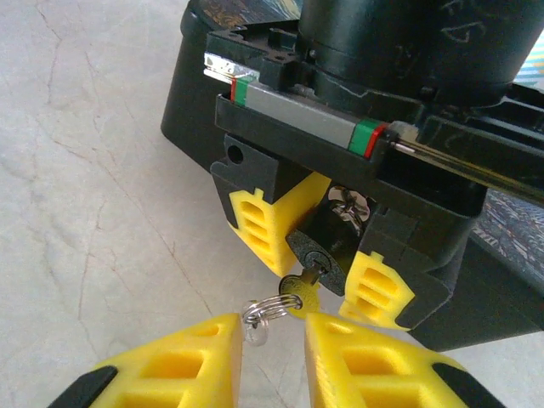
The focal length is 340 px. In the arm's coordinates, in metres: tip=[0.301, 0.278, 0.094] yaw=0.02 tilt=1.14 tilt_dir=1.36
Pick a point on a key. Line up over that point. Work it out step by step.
Key: at (303, 285)
Spot straight below the gripper: (195, 375)
Error right in the picture ≈ 0.024 m
Error up in the picture ≈ 0.026 m
Picture right, in the arm's axes = (cos(yaw), sin(yaw)) = (cos(0.02), sin(0.02)) = (1.000, 0.020)
Picture up, in the arm's axes = (-sin(yaw), cos(yaw)) = (-0.020, 1.000)
Move = error right × picture right + error up × picture up = 0.024 × (1.000, 0.020) + 0.026 × (-0.020, 1.000) = (0.023, 0.026) m
Goal = tip + move = (0.301, 0.278) + (0.023, 0.026) = (0.324, 0.304) m
Length of the move = √(0.023² + 0.026²) = 0.035 m
Already lined up (within 0.02 m)? 0.035 ≥ 0.02, so no
